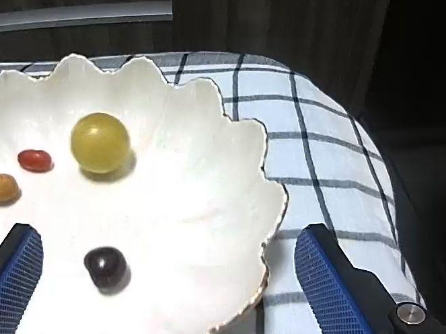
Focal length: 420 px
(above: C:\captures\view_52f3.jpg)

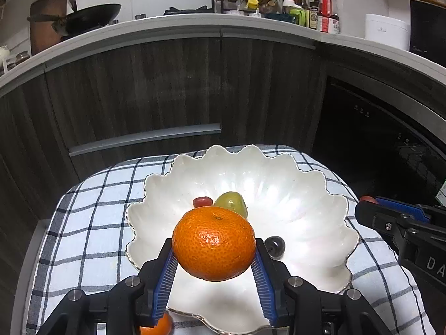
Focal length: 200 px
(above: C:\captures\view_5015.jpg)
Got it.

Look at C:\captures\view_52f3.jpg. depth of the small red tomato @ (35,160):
333 mm
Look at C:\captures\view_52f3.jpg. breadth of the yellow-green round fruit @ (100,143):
46 mm
